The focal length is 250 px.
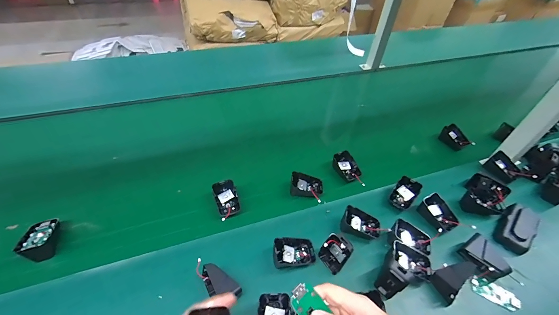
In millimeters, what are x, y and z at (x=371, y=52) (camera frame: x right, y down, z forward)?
(357, -405, 964)

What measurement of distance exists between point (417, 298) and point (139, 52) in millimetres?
2397

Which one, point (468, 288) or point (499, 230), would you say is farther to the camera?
point (499, 230)

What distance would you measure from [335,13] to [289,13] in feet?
1.244

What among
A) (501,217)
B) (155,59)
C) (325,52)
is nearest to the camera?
(501,217)

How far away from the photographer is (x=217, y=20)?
155.7cm

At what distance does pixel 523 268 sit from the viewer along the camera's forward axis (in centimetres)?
43.4

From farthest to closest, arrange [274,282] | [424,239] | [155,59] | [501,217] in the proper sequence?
1. [155,59]
2. [501,217]
3. [424,239]
4. [274,282]

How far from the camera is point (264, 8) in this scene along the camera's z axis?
1.645 m

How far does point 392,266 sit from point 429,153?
112.2 cm

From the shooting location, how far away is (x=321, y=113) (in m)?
1.290

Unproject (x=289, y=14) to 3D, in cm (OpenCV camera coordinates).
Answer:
(6.6, -95.5, 167.3)

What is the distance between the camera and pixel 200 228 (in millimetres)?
605

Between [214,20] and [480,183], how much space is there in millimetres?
1593

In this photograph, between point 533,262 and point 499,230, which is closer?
point 533,262

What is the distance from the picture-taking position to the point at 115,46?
202.5 centimetres

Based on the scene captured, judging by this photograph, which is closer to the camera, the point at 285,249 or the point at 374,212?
the point at 285,249

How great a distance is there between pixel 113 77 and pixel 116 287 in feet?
3.958

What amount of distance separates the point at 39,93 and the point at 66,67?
0.555 ft

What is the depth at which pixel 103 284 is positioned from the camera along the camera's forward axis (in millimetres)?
396

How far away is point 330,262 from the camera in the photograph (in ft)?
1.385

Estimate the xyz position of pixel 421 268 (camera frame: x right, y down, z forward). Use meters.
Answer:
(0.235, 0.184, 0.413)

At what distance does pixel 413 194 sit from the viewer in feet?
1.671
